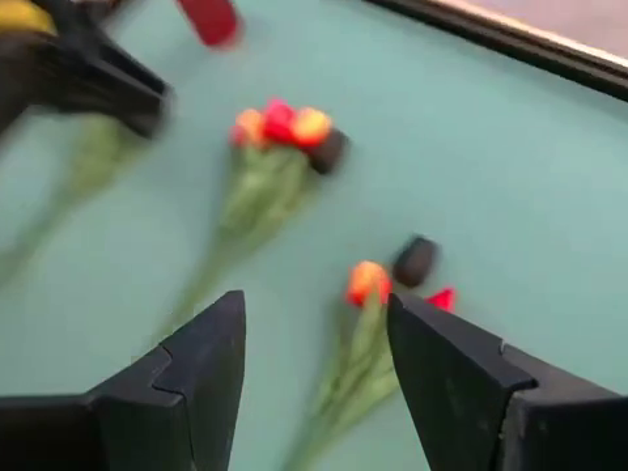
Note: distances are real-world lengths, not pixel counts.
The estimated distance from pixel (335, 370) to pixel (364, 212) is six inches.
In this image, the depth of pixel (595, 314) is roughly fourteen inches.
The estimated depth of pixel (364, 212) from the camera is sixteen inches.
In this photo, of pixel (0, 160) and pixel (335, 370), the one closer to the camera is pixel (335, 370).
Pixel (318, 386) lies at roughly fifteen inches from the camera.
The image puts pixel (449, 242) at a depth of fifteen inches.
Pixel (471, 30) sits eighteen inches from the camera.
